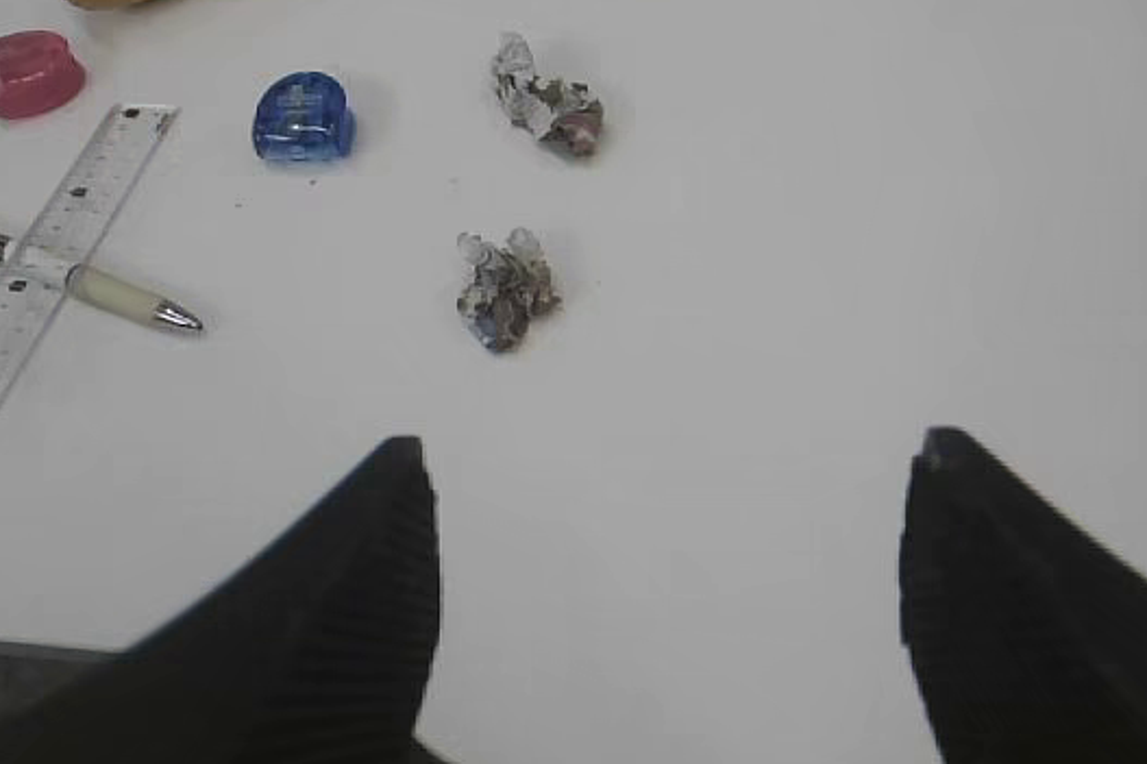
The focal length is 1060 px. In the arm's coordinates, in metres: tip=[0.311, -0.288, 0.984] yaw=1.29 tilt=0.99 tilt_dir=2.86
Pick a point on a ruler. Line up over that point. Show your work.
Ruler: pixel (20, 303)
Going straight down, the gripper lands at: (649, 742)
Gap right in the image ≈ -0.231 m
Gap up in the image ≈ 0.154 m
Image right, in the arm's axes = (cos(yaw), sin(yaw)) = (cos(1.29), sin(1.29)) = (0.277, 0.961)
Image up, in the arm's axes = (-sin(yaw), cos(yaw)) = (-0.961, 0.277)
Move = gap right * image right + gap up * image up = -0.231 * (0.277, 0.961) + 0.154 * (-0.961, 0.277) = (-0.212, -0.179) m
New position = tip + move = (0.311, -0.288) + (-0.212, -0.179) = (0.099, -0.467) m
Distance to move = sqrt((-0.212)^2 + (-0.179)^2) = 0.277 m
Lined up before the move (within 0.02 m)? 0.277 >= 0.02, so no
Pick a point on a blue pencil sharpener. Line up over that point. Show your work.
Blue pencil sharpener: pixel (305, 122)
Going straight down, the gripper lands at: (649, 742)
Gap right in the image ≈ -0.138 m
Gap up in the image ≈ 0.233 m
Image right, in the arm's axes = (cos(yaw), sin(yaw)) = (cos(1.29), sin(1.29)) = (0.277, 0.961)
Image up, in the arm's axes = (-sin(yaw), cos(yaw)) = (-0.961, 0.277)
Move = gap right * image right + gap up * image up = -0.138 * (0.277, 0.961) + 0.233 * (-0.961, 0.277) = (-0.262, -0.068) m
New position = tip + move = (0.311, -0.288) + (-0.262, -0.068) = (0.049, -0.356) m
Distance to move = sqrt((-0.262)^2 + (-0.068)^2) = 0.271 m
Lined up before the move (within 0.02 m)? 0.271 >= 0.02, so no
